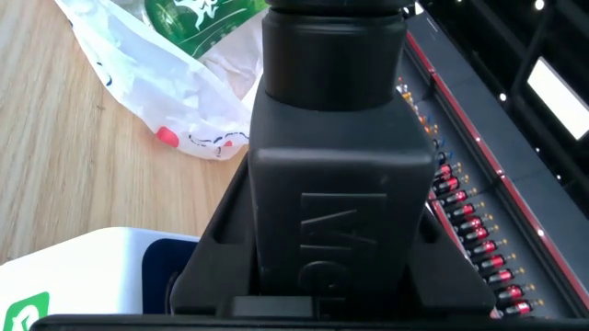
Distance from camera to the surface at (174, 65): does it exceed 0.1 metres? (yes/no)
Yes.

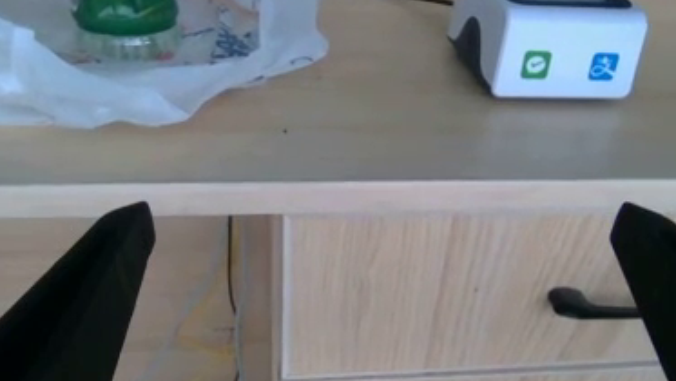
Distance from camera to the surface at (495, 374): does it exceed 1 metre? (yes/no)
No.

